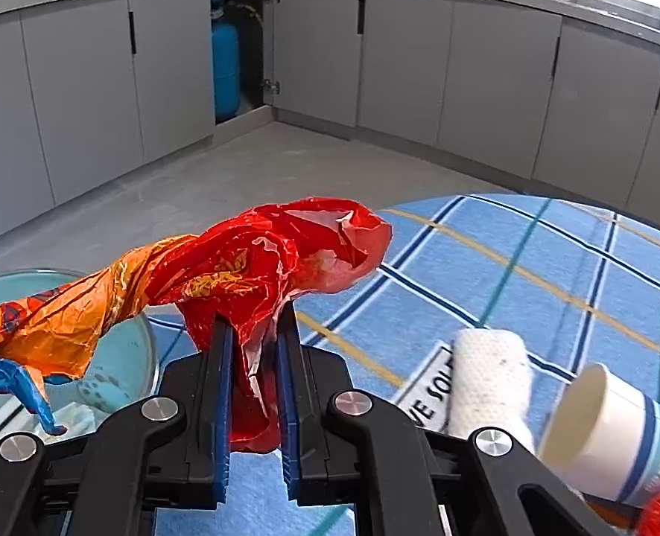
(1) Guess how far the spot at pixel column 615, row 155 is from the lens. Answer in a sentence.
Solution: It's about 1.48 meters away.
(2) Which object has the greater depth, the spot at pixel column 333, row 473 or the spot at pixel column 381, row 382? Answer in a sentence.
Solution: The spot at pixel column 381, row 382 is deeper.
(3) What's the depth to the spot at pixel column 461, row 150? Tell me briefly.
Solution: About 1.81 meters.
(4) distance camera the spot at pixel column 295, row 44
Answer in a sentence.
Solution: It's 1.90 meters away.
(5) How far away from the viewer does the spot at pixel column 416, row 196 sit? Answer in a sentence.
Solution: The depth is 1.69 meters.
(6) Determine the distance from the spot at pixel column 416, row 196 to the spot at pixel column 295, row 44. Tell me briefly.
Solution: About 0.90 meters, straight-line.
